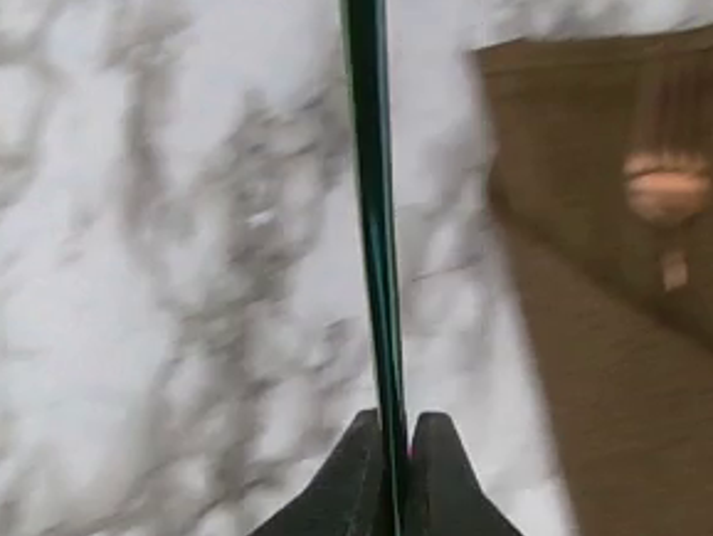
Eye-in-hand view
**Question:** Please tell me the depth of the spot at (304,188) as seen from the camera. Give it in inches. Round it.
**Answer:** It's roughly 16 inches from the lens.

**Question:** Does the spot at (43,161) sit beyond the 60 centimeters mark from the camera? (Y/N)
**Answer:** N

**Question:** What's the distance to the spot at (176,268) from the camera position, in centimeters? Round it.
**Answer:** It's about 42 centimeters away.

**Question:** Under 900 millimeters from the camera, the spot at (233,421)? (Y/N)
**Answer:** Y

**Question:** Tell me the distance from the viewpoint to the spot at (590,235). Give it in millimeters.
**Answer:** Estimated at 337 millimeters.

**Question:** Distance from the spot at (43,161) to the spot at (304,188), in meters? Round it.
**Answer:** The distance is about 0.13 meters.

